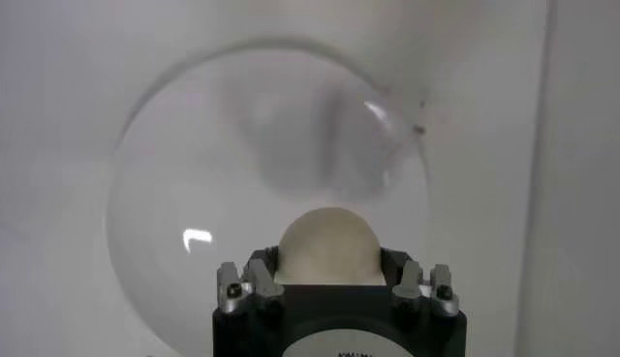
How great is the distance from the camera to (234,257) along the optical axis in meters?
0.31

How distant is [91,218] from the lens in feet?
0.97

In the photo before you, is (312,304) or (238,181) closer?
(312,304)

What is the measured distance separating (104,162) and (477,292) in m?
0.41

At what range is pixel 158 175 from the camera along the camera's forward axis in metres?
0.29

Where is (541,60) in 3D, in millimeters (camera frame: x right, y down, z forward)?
(257, -134, 355)

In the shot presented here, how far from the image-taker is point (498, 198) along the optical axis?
35.5 cm

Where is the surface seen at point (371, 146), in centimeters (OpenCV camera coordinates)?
(5.9, -3.4, 32.6)

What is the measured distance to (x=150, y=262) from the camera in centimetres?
29.7

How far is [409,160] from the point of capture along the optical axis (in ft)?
1.08

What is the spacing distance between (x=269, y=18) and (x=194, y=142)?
14.1cm

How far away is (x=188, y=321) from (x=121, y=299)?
67 millimetres

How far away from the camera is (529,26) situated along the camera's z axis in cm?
35.1

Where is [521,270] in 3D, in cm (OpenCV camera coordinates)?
(24.1, 10.4, 36.4)

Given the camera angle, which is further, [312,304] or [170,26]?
[170,26]

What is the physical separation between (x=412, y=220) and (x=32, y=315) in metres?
0.38

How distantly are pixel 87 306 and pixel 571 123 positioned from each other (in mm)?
537

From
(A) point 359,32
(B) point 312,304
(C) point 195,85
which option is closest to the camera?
(B) point 312,304

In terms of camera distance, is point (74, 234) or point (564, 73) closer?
point (74, 234)

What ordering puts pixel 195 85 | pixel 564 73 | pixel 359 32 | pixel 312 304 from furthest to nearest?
1. pixel 564 73
2. pixel 359 32
3. pixel 195 85
4. pixel 312 304

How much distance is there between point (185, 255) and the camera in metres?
0.30

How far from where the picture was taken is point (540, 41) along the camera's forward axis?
353mm

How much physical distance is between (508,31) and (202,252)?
400 millimetres
